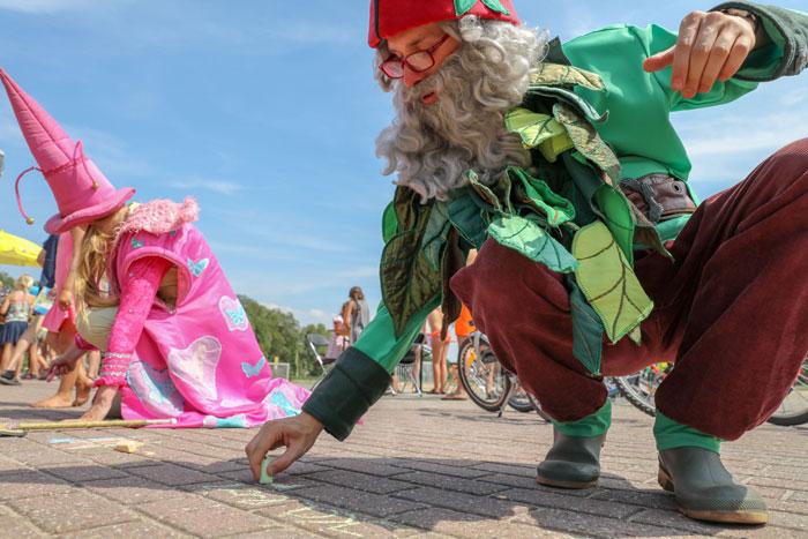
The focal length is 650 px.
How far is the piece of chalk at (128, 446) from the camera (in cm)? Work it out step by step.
Edges: (114, 446), (141, 446)
Physical size ≈ 10.6 cm
Apparent size = 141 - 114 = 27 px
Distance from the camera = focal length × physical size / apparent size = 650 × 10.6 / 27 = 255.2 cm
